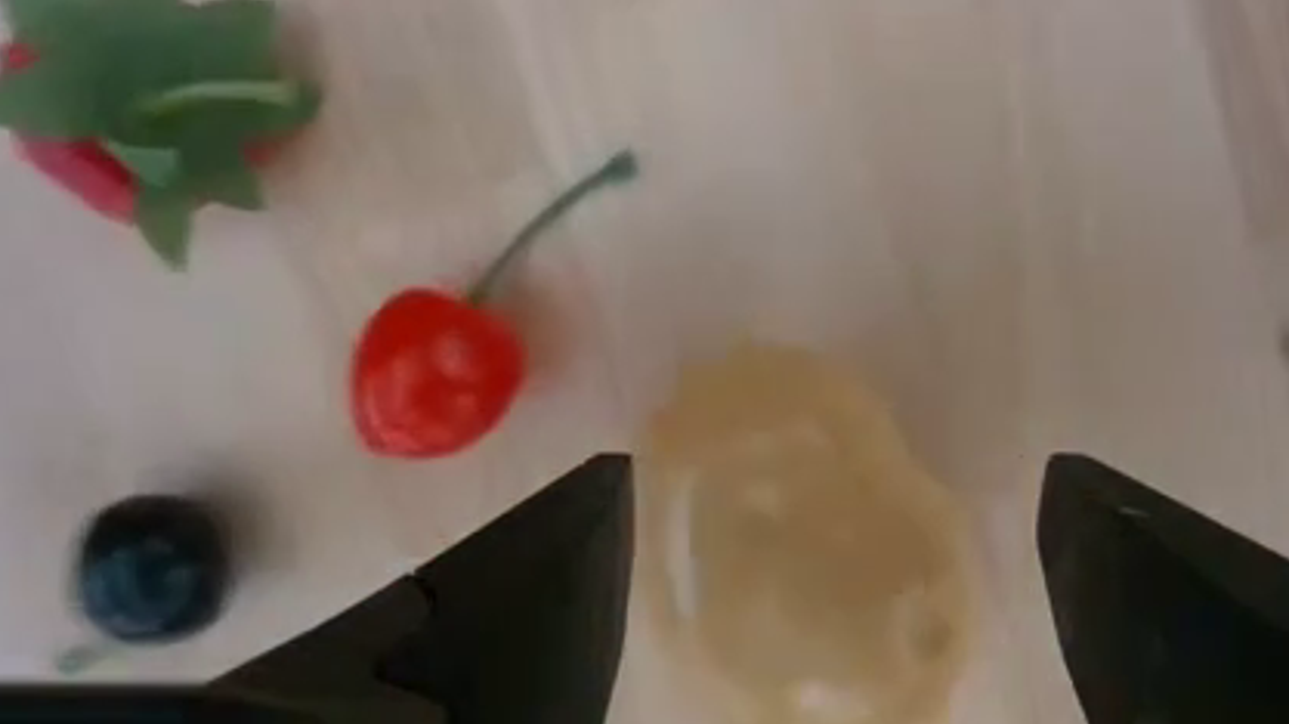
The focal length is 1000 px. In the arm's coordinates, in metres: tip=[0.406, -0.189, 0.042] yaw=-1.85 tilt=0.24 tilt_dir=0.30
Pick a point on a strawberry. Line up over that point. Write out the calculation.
Strawberry: pixel (128, 91)
Where the gripper would land: (835, 464)
Error right in the picture ≈ -0.094 m
Error up in the picture ≈ 0.047 m
Picture right, in the arm's axes = (cos(yaw), sin(yaw)) = (cos(-1.85), sin(-1.85)) = (-0.276, -0.961)
Picture up, in the arm's axes = (-sin(yaw), cos(yaw)) = (0.961, -0.276)
Move = error right × picture right + error up × picture up = -0.094 × (-0.276, -0.961) + 0.047 × (0.961, -0.276) = (0.071, 0.077) m
Goal = tip + move = (0.406, -0.189) + (0.071, 0.077) = (0.477, -0.112) m
Length of the move = √(0.071² + 0.077²) = 0.105 m
Already lined up (within 0.02 m)? 0.105 ≥ 0.02, so no
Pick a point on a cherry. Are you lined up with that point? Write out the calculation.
Cherry: pixel (431, 369)
Where the gripper would land: (835, 464)
Error right in the picture ≈ -0.056 m
Error up in the picture ≈ 0.010 m
Picture right, in the arm's axes = (cos(yaw), sin(yaw)) = (cos(-1.85), sin(-1.85)) = (-0.276, -0.961)
Picture up, in the arm's axes = (-sin(yaw), cos(yaw)) = (0.961, -0.276)
Move = error right × picture right + error up × picture up = -0.056 × (-0.276, -0.961) + 0.010 × (0.961, -0.276) = (0.025, 0.051) m
Goal = tip + move = (0.406, -0.189) + (0.025, 0.051) = (0.431, -0.138) m
Length of the move = √(0.025² + 0.051²) = 0.057 m
Lined up (within 0.02 m)? 0.057 ≥ 0.02, so no
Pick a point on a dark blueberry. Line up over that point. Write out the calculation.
Dark blueberry: pixel (153, 567)
Where the gripper would land: (835, 464)
Error right in the picture ≈ -0.104 m
Error up in the picture ≈ -0.022 m
Picture right, in the arm's axes = (cos(yaw), sin(yaw)) = (cos(-1.85), sin(-1.85)) = (-0.276, -0.961)
Picture up, in the arm's axes = (-sin(yaw), cos(yaw)) = (0.961, -0.276)
Move = error right × picture right + error up × picture up = -0.104 × (-0.276, -0.961) + (-0.022) × (0.961, -0.276) = (0.008, 0.106) m
Goal = tip + move = (0.406, -0.189) + (0.008, 0.106) = (0.414, -0.083) m
Length of the move = √(0.008² + 0.106²) = 0.106 m
Already lined up (within 0.02 m)? 0.106 ≥ 0.02, so no
